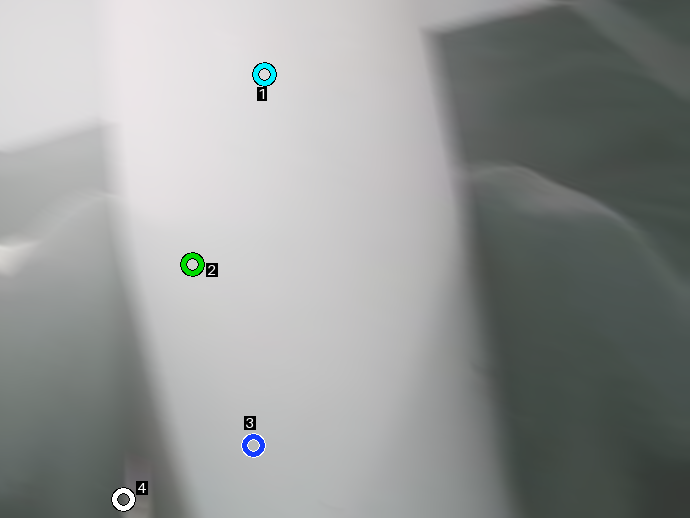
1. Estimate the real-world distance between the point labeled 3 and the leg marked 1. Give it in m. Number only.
0.030
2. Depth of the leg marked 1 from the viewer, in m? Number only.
0.072
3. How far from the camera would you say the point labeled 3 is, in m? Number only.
0.073
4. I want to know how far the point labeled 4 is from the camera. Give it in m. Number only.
0.074
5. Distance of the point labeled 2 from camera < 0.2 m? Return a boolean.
true
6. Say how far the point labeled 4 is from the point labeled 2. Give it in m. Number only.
0.021
